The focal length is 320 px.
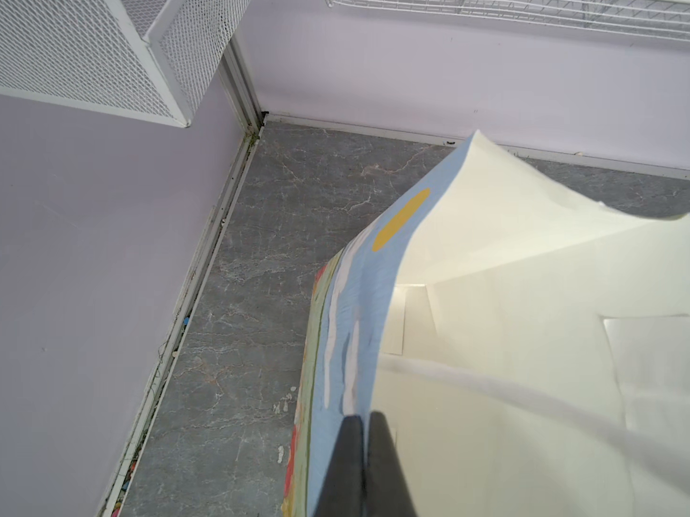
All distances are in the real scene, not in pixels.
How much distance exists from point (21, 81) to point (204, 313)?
0.999 feet

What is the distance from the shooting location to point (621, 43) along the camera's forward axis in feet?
1.27

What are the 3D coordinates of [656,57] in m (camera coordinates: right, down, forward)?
(0.396, -0.240, 0.388)

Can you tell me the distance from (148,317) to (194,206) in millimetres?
162

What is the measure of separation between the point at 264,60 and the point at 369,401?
0.58m

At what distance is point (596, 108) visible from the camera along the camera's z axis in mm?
462

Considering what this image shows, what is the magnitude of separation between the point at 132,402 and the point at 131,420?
22 millimetres

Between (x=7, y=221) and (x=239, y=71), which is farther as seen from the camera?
(x=239, y=71)

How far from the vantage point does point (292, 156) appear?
1.799 ft

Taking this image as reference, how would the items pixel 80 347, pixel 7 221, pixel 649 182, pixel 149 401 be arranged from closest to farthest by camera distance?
pixel 7 221, pixel 80 347, pixel 149 401, pixel 649 182

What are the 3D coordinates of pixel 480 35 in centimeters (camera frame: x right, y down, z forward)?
(18.4, -28.3, 42.3)

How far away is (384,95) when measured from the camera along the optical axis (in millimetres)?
533

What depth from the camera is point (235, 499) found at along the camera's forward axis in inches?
14.76

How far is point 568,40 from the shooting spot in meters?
0.40

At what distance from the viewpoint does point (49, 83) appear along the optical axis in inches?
8.20

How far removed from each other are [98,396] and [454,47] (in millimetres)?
619

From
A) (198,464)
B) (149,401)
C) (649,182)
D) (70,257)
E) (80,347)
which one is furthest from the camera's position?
(649,182)

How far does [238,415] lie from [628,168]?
681mm

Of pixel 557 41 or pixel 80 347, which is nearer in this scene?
pixel 80 347

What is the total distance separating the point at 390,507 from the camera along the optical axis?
6.3 centimetres

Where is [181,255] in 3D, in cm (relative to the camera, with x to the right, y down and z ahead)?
(-24.2, -0.5, 48.4)

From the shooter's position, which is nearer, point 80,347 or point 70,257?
point 70,257

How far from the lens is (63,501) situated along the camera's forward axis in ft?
1.20
